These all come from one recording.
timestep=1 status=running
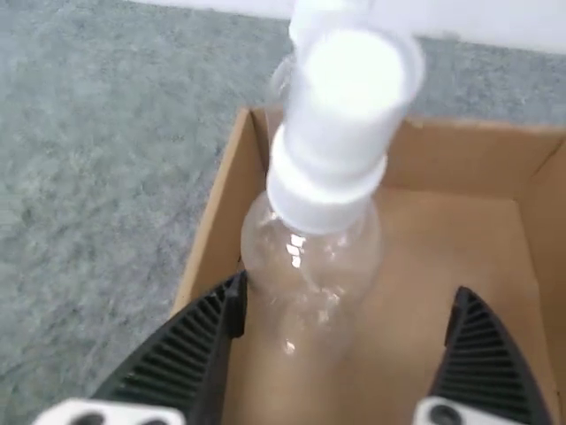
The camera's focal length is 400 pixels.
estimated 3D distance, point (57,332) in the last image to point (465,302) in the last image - 18.1 cm
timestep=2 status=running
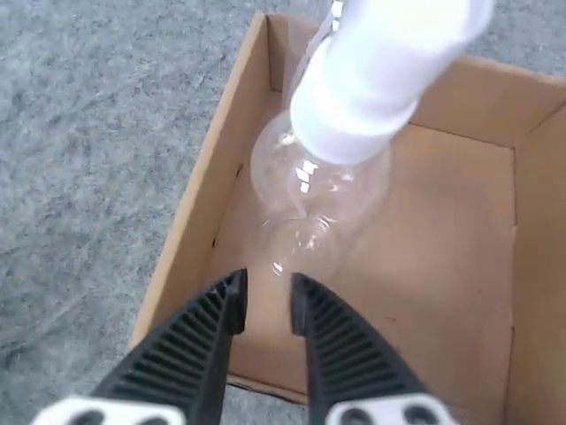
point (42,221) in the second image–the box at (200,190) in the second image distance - 9.6 cm
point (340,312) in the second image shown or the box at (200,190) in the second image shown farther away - the box at (200,190) in the second image shown
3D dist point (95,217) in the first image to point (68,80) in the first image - 13.1 cm
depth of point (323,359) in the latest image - 9.4 cm
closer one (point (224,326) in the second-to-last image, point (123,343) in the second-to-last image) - point (224,326) in the second-to-last image
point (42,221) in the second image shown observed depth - 19.2 cm
